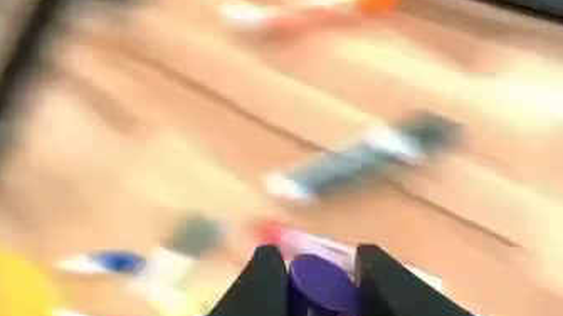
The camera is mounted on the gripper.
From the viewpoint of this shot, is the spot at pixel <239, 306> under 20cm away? Yes.
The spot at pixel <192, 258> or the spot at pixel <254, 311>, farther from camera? The spot at pixel <192, 258>.
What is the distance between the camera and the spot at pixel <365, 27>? ~40.1cm.
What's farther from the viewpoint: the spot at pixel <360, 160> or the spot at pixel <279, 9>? The spot at pixel <279, 9>.
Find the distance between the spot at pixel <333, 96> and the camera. ~39.8cm.
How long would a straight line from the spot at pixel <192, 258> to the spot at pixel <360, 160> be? ~15.8cm.
